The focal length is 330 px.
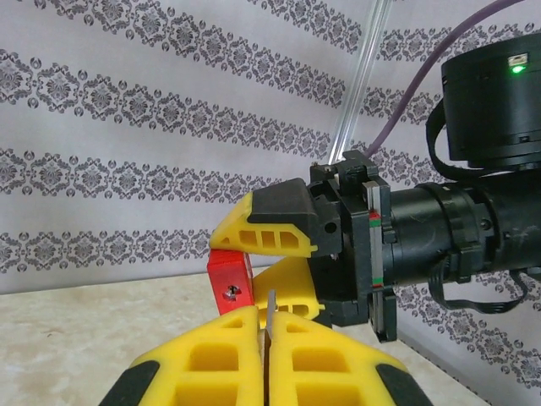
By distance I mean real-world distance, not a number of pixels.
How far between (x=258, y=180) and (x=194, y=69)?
284mm

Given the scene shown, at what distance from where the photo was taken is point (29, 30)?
0.452 meters

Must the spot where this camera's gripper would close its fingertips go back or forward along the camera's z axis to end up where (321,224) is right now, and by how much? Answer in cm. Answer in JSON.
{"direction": "forward", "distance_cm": 7.3}

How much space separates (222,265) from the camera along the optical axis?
17.8 centimetres

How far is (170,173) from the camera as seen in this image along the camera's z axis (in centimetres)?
64.9

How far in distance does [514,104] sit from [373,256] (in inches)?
4.04

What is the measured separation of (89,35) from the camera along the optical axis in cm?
49.5

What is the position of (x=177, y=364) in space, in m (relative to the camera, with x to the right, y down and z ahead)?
(-0.017, 0.030, 0.063)

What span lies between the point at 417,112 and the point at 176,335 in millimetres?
669

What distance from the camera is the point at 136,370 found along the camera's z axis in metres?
0.061

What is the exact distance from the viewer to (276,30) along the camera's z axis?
0.680 m

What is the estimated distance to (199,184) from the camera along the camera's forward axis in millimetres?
695

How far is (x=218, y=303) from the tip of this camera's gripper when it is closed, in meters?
0.097

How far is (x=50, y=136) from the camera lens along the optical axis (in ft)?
1.666

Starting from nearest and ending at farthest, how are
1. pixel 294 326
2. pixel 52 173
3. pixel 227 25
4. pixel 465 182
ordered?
pixel 294 326 → pixel 465 182 → pixel 52 173 → pixel 227 25

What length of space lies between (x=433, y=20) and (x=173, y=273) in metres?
0.786

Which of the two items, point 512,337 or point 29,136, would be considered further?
point 512,337

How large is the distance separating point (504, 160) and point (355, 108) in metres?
0.722

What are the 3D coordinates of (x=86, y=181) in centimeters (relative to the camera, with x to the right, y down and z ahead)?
(-30.2, -4.1, 56.1)

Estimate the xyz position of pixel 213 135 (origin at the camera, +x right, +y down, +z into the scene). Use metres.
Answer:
(-0.104, -0.142, 0.677)

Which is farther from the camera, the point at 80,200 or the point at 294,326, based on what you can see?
the point at 80,200

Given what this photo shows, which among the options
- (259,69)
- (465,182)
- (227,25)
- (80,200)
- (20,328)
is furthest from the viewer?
(259,69)

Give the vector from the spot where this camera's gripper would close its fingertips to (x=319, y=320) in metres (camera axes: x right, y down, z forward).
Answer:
(0.030, 0.031, 0.094)

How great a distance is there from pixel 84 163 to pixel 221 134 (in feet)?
0.856

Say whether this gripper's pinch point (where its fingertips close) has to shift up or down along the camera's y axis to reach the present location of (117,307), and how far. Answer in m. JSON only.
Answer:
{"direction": "down", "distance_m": 0.141}

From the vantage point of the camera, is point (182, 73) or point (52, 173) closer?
point (52, 173)

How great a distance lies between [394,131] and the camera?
0.776 m
